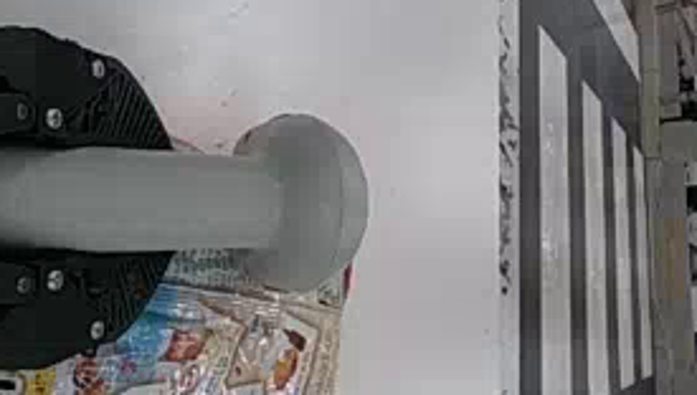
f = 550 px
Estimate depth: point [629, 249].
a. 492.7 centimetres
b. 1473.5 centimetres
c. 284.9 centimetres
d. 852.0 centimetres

a

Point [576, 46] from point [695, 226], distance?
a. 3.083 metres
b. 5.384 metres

b

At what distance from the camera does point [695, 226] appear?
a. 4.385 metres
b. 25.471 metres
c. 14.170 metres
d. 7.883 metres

d

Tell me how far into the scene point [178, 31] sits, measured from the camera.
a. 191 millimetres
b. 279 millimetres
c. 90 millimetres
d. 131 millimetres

b

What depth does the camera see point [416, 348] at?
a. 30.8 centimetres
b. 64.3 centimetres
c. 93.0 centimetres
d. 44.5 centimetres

d

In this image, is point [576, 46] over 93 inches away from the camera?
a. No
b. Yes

b

